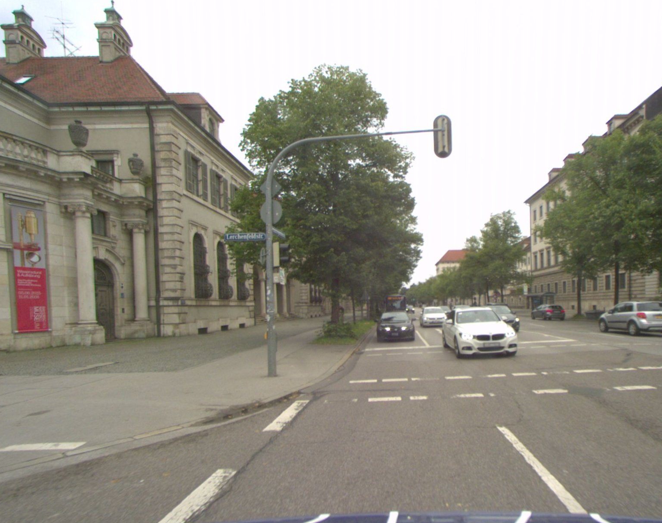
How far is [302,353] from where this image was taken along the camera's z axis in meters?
14.7

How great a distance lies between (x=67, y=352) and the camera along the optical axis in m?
17.1

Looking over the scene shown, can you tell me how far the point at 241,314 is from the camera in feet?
101

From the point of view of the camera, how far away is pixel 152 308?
22659mm

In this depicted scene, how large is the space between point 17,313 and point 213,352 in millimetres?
7350

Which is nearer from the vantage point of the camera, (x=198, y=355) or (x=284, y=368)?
(x=284, y=368)

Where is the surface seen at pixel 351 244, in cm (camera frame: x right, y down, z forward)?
(116, -79, 1952)

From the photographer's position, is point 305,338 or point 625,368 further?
point 305,338

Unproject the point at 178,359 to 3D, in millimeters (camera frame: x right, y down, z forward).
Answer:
(-5141, 3463, 14276)

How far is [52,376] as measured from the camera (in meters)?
12.0

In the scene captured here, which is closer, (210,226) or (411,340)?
(411,340)

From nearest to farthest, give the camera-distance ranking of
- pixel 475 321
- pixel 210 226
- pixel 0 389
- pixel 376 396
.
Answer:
pixel 376 396
pixel 0 389
pixel 475 321
pixel 210 226

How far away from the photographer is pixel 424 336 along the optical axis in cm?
1964

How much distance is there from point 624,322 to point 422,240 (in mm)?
24361

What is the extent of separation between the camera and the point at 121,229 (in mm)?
22476

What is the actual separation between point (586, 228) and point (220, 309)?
84.6 ft

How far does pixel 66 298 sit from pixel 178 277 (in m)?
5.11

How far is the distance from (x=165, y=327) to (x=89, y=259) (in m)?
5.27

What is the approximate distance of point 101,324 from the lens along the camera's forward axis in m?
20.9

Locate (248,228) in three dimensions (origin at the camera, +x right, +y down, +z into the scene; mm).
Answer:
(-3296, -1333, 17872)

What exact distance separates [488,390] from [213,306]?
72.2ft

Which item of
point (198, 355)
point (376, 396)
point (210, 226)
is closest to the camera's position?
point (376, 396)

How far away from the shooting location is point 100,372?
12.3 m
